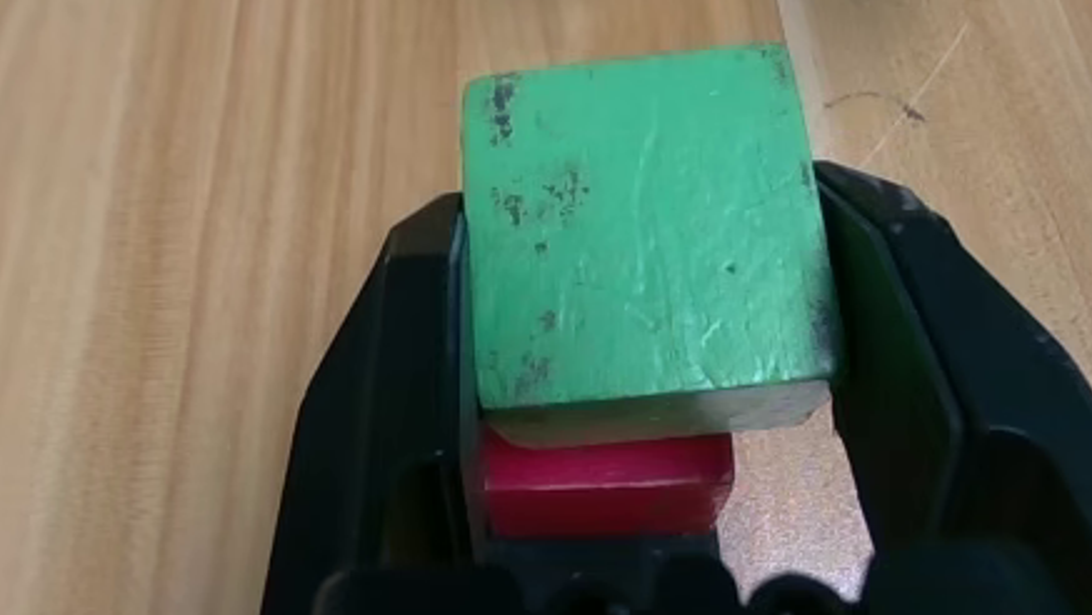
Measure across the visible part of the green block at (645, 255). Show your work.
Actual size ≈ 4.6 cm
Edges: (624, 60), (666, 435)
Size in pixels = sqrt((666 - 624)^2 + (435 - 60)^2) = 377 px
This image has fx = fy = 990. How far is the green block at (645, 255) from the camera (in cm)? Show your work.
Depth = focal length * actual size / size in pixels = 990 * 4.6 / 377 = 12.1 cm
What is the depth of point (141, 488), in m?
0.195
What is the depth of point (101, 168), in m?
0.234
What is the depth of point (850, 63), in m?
0.237
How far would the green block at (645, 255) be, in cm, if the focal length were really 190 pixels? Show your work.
Depth = focal length * actual size / size in pixels = 190 * 4.6 / 377 = 2.3 cm
